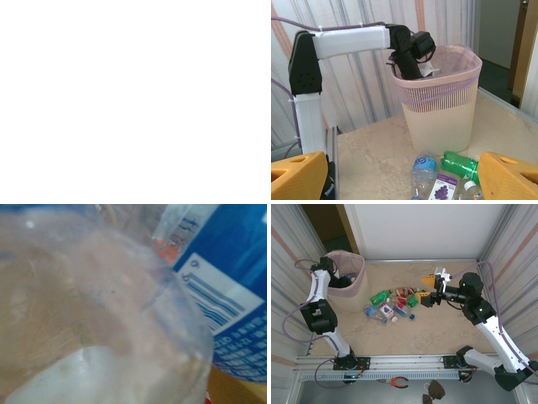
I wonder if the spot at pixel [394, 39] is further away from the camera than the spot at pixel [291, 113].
Nope.
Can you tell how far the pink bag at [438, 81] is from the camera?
Around 0.432 m.
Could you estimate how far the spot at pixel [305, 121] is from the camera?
Around 0.419 m.
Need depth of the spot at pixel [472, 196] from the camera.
Around 0.425 m.
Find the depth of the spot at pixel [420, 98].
Around 0.461 m.
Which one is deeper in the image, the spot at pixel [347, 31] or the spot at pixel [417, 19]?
The spot at pixel [417, 19].
